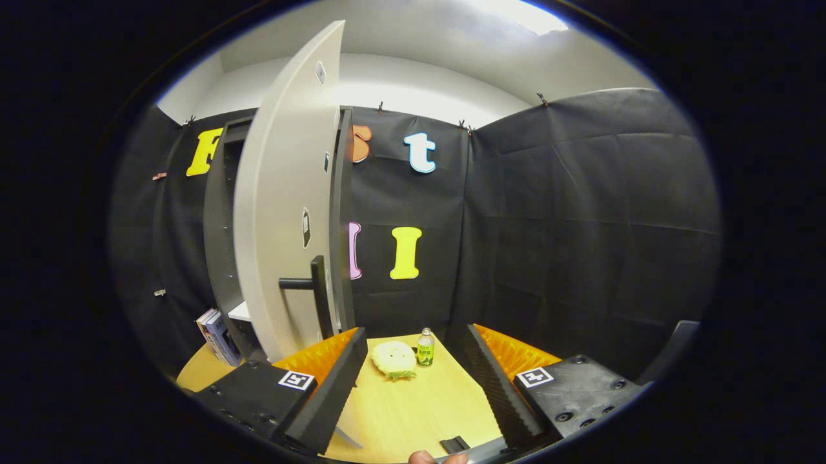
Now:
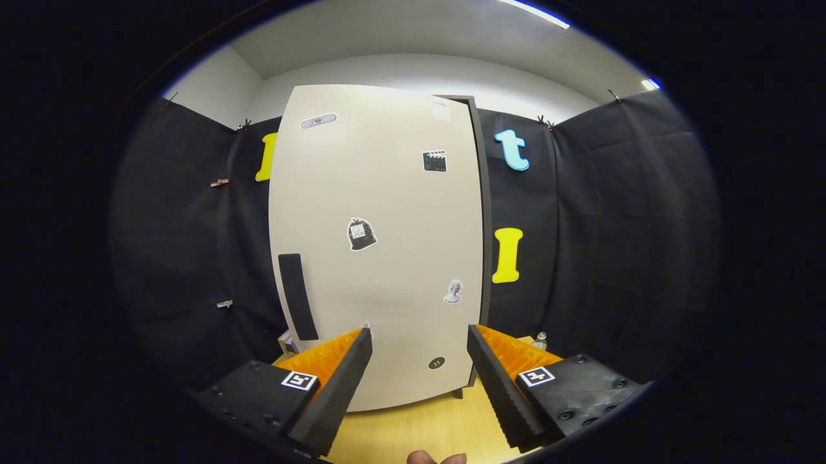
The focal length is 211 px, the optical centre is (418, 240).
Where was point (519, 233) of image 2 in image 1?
[417, 232]
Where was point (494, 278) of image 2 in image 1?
[392, 274]
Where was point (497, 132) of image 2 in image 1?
[408, 135]
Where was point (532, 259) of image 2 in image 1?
[431, 257]
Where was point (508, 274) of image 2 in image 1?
[407, 271]
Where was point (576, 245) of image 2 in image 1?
[478, 246]
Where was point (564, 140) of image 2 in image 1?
[479, 144]
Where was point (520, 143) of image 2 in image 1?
[430, 146]
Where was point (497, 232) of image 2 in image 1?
[393, 231]
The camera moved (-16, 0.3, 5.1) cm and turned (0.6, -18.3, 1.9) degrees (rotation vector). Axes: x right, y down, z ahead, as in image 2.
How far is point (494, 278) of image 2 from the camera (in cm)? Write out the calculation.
Match in image 1: (392, 274)
Lens distortion: too large to triangulate
Depth by eye ~ 93.4 cm
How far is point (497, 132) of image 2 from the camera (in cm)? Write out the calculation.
Match in image 1: (408, 135)
Lens distortion: too large to triangulate
Depth by eye ~ 87.7 cm
